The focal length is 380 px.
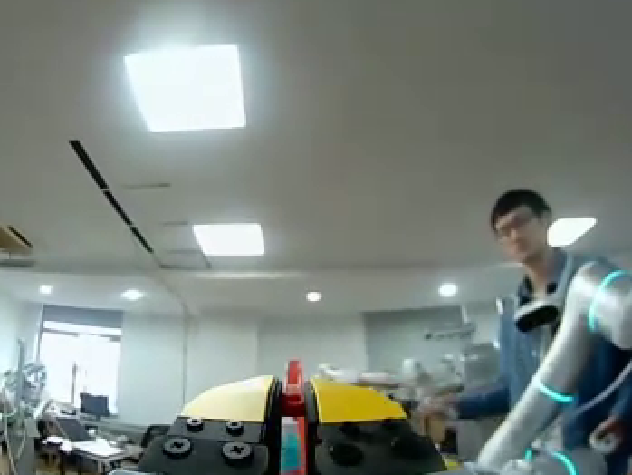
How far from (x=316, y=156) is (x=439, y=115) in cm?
83.6

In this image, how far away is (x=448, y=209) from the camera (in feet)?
10.48

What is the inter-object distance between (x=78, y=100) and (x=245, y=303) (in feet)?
11.61

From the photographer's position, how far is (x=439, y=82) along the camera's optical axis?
6.238ft

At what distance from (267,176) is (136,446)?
2291 millimetres

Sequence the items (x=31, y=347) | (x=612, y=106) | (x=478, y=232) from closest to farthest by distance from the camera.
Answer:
(x=612, y=106) → (x=478, y=232) → (x=31, y=347)

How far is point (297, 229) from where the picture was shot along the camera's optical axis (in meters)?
3.37

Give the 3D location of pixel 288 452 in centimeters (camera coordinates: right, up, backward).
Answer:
(-13.2, -114.8, -181.6)

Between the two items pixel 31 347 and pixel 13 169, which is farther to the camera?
pixel 31 347

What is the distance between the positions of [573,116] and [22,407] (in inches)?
176.84

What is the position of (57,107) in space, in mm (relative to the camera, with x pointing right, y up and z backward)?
(-1523, 746, -1792)

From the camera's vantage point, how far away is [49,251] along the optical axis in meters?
3.50

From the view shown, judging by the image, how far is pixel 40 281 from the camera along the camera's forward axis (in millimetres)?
4086

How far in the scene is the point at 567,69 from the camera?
173.8 centimetres

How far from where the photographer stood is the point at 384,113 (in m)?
2.12

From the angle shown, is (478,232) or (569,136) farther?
(478,232)

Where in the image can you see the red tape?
[296,381]

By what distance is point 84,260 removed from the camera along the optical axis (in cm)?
375.2
